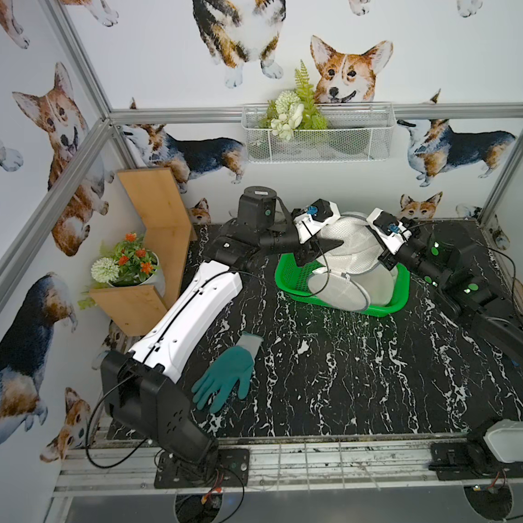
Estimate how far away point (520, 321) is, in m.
0.511
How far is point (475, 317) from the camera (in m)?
0.540
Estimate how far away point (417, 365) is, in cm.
90.4
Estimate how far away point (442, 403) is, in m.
0.843
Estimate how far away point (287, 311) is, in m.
1.011
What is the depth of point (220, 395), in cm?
85.4
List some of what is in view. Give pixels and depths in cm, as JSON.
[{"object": "wooden shelf", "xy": [158, 201], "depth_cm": 105.0}, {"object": "white artificial flowers with fern", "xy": [290, 111], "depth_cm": 80.7}, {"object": "green work glove", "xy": [231, 364], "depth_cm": 91.1}]
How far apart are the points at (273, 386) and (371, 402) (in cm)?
24.9
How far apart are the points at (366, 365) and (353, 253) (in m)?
0.344
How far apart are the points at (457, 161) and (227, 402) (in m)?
0.990
